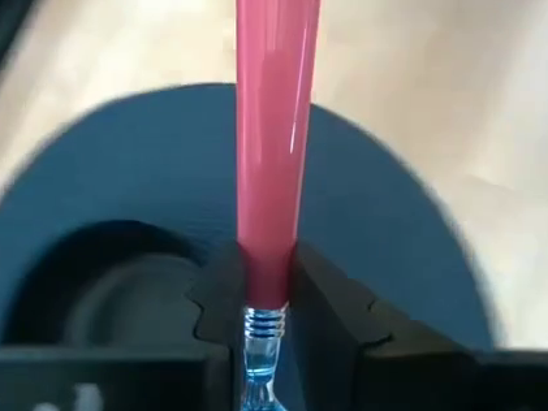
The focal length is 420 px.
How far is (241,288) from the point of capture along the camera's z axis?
84 millimetres

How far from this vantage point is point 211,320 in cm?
6.5

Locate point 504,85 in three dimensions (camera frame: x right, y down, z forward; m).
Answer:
(0.163, -0.086, 0.320)

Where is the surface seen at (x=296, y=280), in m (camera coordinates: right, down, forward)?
(0.004, 0.016, 0.090)

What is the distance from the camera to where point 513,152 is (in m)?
0.308

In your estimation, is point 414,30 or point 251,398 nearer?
point 251,398

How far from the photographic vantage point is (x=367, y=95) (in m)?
0.329

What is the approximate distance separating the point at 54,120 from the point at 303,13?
0.348 meters

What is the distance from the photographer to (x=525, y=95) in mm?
317

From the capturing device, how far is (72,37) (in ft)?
1.236

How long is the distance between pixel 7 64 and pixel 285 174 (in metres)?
0.412

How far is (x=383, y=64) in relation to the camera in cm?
33.4

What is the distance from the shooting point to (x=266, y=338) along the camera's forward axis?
0.344 ft

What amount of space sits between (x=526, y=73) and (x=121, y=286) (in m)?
0.333

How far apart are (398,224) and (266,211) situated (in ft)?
0.701

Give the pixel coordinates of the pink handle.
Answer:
(264, 278)

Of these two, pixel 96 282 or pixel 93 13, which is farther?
pixel 93 13

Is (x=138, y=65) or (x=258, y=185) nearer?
(x=258, y=185)
